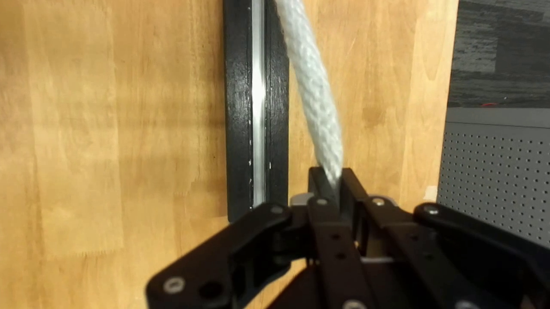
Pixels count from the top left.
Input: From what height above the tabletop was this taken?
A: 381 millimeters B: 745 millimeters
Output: A
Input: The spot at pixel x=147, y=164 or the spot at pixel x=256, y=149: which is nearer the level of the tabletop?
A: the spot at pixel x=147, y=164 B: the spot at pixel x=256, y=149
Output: A
